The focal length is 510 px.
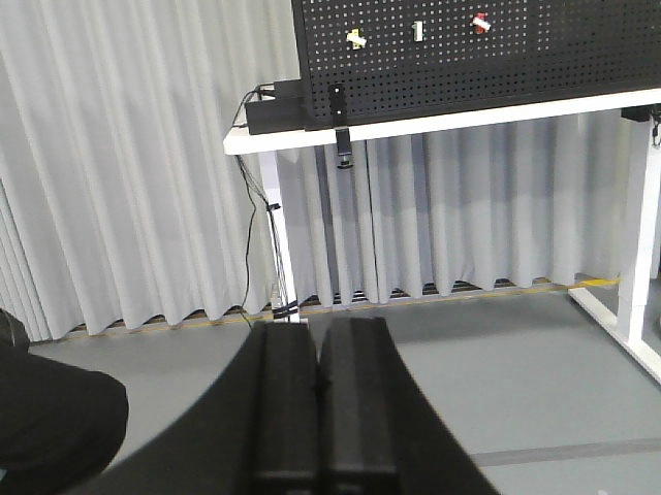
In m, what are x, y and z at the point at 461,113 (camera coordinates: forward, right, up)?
(1.085, 0.302, 0.237)

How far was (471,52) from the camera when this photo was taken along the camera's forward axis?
1057 mm

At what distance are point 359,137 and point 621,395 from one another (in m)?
1.054

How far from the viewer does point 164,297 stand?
2.007 m

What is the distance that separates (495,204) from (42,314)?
1.795m

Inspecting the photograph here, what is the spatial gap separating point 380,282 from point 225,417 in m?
1.931

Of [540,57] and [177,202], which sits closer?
[540,57]

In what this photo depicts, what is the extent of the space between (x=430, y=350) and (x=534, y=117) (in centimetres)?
92.0

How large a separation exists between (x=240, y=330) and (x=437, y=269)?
2.629 feet

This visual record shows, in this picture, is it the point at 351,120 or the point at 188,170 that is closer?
the point at 351,120

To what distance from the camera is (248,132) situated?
3.723ft

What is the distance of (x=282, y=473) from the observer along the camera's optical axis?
0.073 metres

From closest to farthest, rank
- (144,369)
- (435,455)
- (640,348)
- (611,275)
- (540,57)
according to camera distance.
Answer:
1. (435,455)
2. (540,57)
3. (640,348)
4. (144,369)
5. (611,275)

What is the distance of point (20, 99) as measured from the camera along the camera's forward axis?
69.51 inches

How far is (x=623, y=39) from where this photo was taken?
105.9cm

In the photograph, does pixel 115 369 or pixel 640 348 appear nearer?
pixel 640 348

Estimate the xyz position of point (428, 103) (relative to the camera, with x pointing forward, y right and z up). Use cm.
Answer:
(108.8, 23.3, 26.0)

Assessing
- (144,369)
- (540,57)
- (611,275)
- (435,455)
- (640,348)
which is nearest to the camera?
(435,455)

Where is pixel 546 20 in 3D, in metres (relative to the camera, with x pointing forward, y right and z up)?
(1.042, 0.463, 0.418)

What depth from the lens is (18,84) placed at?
1753 mm

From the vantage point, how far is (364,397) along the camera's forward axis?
0.086 m

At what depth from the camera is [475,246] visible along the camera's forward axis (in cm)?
197.3

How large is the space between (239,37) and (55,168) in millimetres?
824
